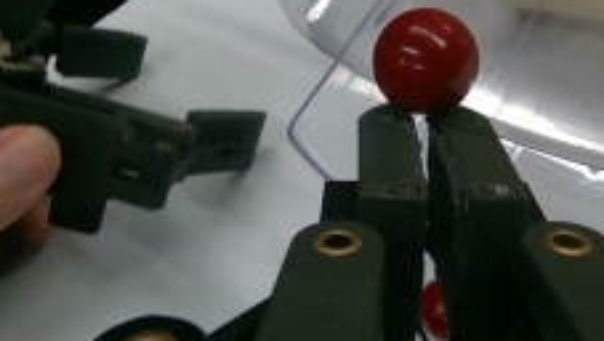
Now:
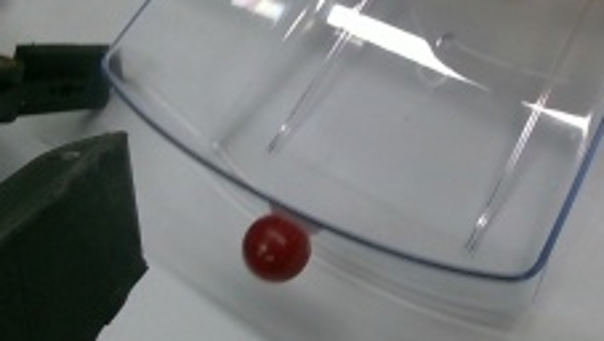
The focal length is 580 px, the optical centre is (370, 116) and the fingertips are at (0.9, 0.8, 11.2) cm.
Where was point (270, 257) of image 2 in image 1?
[443, 317]
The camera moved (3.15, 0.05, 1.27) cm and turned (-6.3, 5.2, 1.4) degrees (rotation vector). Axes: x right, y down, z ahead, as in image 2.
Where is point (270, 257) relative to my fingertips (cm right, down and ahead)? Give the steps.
Match in image 1: (443, 317)
Lens distortion: small
Corrected for the turn = (443, 317) rotated by (6.3, -5.2, -1.4) degrees = (392, 246)
Shift in x = 392 − 270 = 122 px
Pixels from centre = 392 − 370 = 22 px
Depth = (focal length × move right − pixels from centre × move ahead) ÷ shift = (580 × 3.15 − 22 × 1.27) ÷ 122 = (1827 − 27.94) ÷ 122 = 1799.06 ÷ 122 = 14.7 cm
Right of the camera = (x − centre x) × depth ÷ focal length = (270 − 370) × 14.7 ÷ 580 = -2.5 cm
Down from the camera = (y − centre y) × depth ÷ focal length = (257 − 116) × 14.7 ÷ 580 = 3.6 cm
Offset = (right, down, depth) − fingertips = (-2.5, 3.6, 14.7) − (0.9, 0.8, 11.2) = (-3.4, 2.8, 3.5) cm
Between the fingers? no
